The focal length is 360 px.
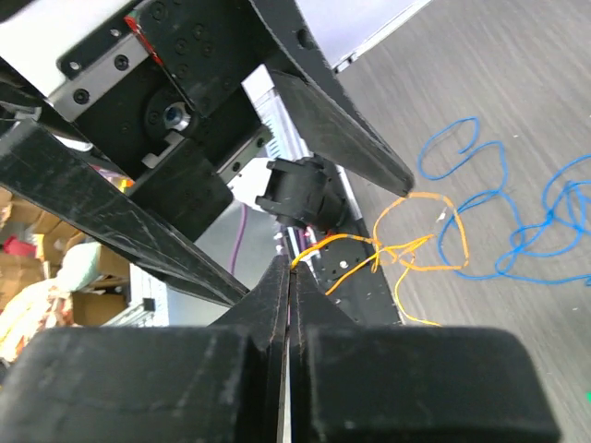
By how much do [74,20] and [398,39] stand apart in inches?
21.34

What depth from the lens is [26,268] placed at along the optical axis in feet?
8.020

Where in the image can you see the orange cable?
(397, 249)

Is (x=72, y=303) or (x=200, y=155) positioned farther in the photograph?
(x=72, y=303)

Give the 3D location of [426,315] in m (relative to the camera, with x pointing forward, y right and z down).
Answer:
(0.439, 0.158, 0.115)

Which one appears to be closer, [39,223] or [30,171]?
[30,171]

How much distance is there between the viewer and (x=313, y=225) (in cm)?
49.2

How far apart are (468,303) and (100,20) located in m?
0.426

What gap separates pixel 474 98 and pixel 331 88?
39.6cm

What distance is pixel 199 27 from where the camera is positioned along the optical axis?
145mm

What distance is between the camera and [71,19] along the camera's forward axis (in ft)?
0.414

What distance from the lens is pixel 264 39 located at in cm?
15.2

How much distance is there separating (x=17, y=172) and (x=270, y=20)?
10.5 cm

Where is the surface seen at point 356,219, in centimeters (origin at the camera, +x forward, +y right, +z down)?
(52.8, 8.7, -0.3)

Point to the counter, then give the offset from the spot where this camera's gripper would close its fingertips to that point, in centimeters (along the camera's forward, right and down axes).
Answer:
(517,74), offset (29.4, 27.6, -20.0)

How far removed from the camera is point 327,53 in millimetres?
667

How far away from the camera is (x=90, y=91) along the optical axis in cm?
13.5

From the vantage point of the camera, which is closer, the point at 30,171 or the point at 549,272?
the point at 30,171

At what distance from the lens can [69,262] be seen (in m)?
2.047
